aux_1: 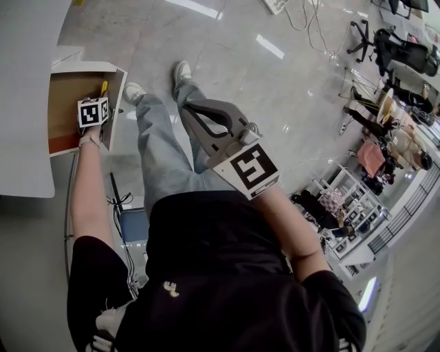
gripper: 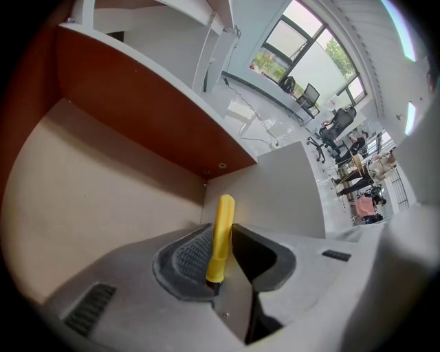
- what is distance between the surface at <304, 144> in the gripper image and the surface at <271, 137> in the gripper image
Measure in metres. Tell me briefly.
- roughly 1.13m
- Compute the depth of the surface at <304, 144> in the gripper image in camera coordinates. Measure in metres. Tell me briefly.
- Roughly 1.69m.
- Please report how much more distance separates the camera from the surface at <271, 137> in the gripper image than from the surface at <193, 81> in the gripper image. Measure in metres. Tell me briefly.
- I'd say 0.77m.
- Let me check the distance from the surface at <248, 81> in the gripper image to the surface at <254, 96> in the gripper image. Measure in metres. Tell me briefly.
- Roughly 0.62m.
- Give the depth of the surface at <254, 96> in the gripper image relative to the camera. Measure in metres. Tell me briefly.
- The depth is 1.70m.
